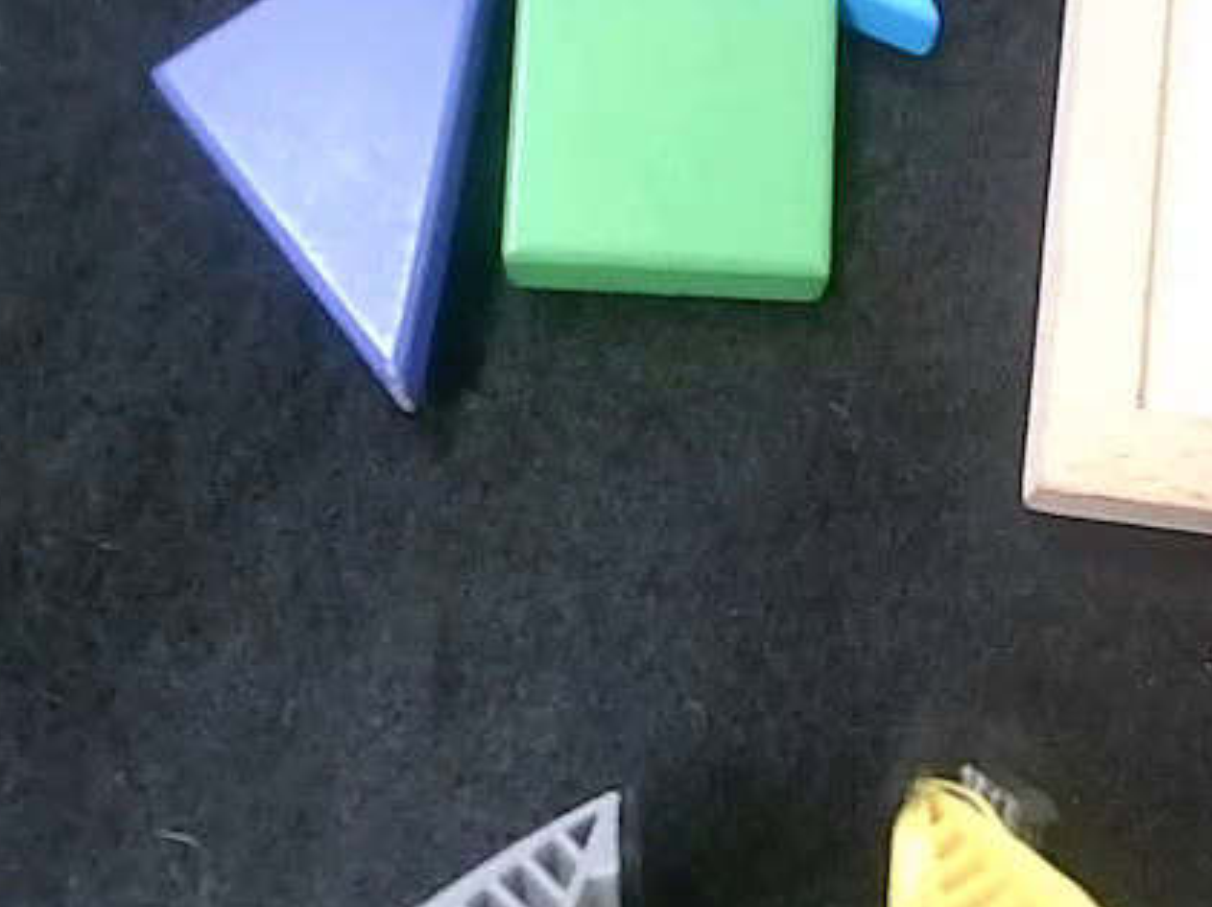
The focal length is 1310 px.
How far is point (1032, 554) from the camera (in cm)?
14.2
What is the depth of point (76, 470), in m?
0.140
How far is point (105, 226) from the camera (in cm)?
14.3
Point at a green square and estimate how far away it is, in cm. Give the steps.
Location: (672, 125)
Opposite edges: (507, 121), (834, 140)
Apparent size = √((834 − 507)² + (140 − 121)²) = 328 px
Actual size ≈ 3.5 cm
Distance = focal length × actual size ÷ apparent size = 1310 × 3.5 ÷ 328 = 14.0 cm
